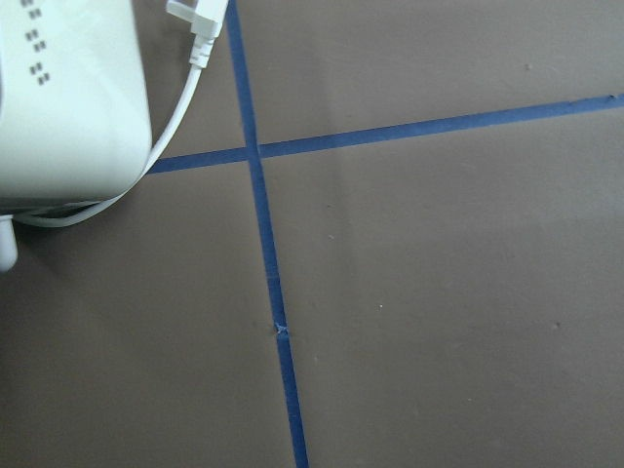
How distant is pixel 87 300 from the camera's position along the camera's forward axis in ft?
1.12

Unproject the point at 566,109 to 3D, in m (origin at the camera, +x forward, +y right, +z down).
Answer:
(0.334, 0.188, -0.094)

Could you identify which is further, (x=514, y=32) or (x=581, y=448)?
(x=581, y=448)

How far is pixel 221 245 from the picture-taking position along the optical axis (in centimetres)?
34.0

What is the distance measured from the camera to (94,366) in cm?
34.6

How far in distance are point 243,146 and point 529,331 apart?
0.843ft

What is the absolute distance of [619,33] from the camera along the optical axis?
330 mm

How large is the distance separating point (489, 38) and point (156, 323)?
0.33 meters

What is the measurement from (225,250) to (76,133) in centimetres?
14.6

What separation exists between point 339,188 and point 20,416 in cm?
30.2

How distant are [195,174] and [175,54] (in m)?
0.09

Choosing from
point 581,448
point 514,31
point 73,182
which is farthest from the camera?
point 581,448

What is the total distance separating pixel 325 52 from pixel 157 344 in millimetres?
252

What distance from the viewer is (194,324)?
0.34 metres

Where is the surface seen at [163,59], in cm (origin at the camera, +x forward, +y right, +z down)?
(32.9, -10.8, -12.8)

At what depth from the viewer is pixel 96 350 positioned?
1.133ft

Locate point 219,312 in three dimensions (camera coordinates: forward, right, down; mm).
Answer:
(343, -70, 57)

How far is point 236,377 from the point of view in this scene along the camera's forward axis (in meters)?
0.35

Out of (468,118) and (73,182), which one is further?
(468,118)

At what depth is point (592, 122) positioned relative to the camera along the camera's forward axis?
1.097 feet

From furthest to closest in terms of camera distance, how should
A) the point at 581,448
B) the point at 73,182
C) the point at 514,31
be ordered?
the point at 581,448 → the point at 514,31 → the point at 73,182

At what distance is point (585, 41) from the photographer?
0.33 metres
